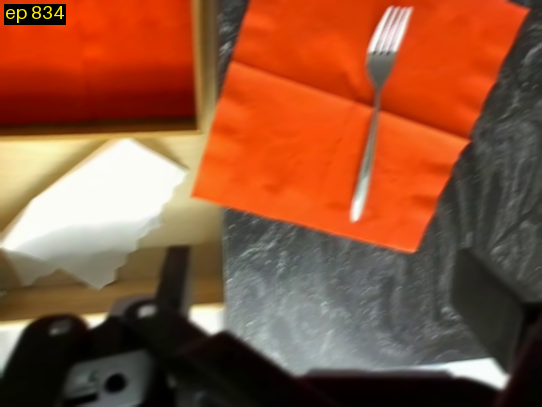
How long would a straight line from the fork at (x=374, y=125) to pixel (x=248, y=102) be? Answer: about 0.118 m
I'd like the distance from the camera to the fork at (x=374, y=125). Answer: about 0.458 m
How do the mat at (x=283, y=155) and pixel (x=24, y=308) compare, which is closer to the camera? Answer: the mat at (x=283, y=155)
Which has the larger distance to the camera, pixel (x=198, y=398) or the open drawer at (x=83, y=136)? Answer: the open drawer at (x=83, y=136)
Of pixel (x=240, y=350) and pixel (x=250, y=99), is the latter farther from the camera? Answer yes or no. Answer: yes
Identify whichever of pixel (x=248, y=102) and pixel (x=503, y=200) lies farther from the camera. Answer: pixel (x=503, y=200)
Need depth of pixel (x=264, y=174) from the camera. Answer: about 0.458 m
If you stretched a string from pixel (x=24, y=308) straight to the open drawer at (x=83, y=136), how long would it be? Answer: about 0.227 m
